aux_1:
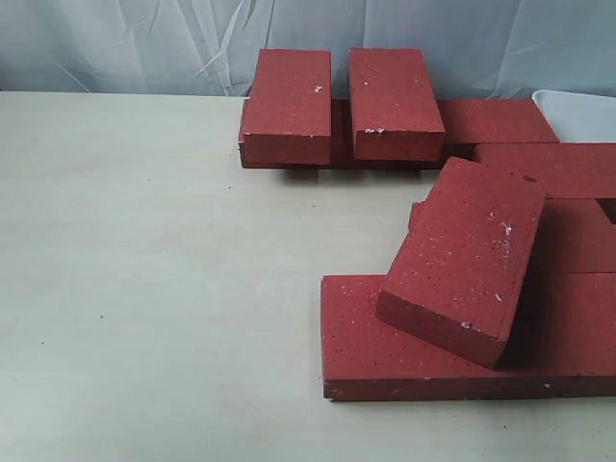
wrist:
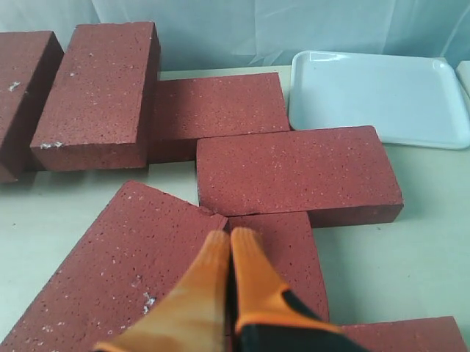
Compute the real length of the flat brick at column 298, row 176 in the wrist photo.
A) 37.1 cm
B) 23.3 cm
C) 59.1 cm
B) 23.3 cm
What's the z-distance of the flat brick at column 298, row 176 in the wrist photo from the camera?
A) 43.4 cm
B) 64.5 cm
A) 43.4 cm
